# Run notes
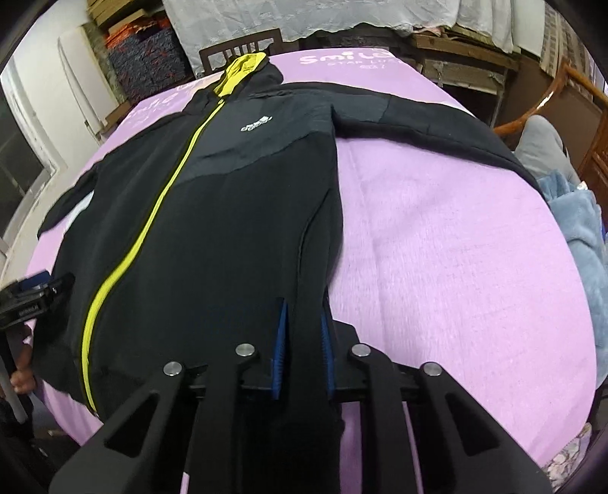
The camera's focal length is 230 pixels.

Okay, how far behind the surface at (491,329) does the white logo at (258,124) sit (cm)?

about 14.7 cm

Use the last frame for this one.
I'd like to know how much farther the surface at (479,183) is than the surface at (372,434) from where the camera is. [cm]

about 12.1 cm

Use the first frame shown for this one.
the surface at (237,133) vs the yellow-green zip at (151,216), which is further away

the surface at (237,133)

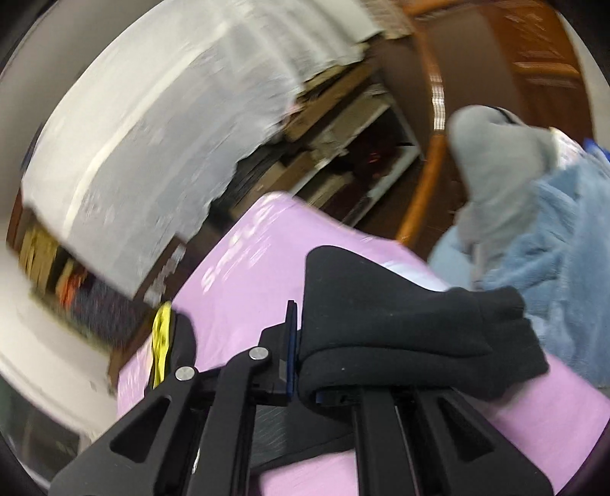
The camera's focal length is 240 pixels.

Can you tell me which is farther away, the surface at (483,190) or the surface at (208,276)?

the surface at (208,276)

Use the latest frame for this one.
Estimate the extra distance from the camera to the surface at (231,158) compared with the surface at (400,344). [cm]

about 93.3 cm

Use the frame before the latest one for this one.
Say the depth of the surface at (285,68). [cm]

about 43.1 cm

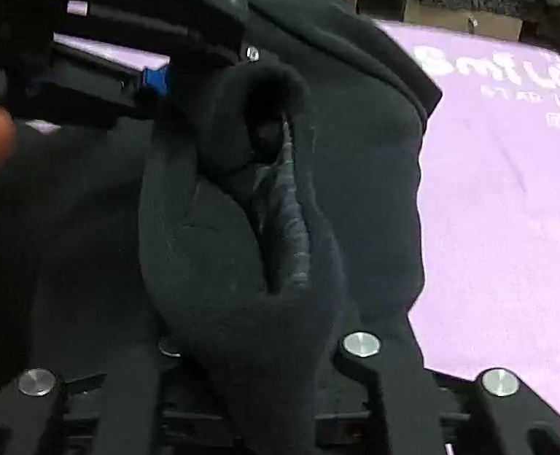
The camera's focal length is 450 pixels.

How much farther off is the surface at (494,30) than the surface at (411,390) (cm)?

about 99.0 cm

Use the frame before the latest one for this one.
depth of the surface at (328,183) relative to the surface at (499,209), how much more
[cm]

about 109.3 cm

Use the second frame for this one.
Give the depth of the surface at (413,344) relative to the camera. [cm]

about 7.1 cm

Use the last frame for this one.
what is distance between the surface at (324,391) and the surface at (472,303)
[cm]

about 18.2 cm

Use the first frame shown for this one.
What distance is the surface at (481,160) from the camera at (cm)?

about 17.9 cm

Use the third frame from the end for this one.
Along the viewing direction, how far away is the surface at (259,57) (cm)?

about 40.3 cm

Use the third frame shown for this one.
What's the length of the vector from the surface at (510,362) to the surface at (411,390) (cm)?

about 16.8 cm

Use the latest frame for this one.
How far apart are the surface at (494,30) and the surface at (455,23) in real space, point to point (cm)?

about 12.3 cm

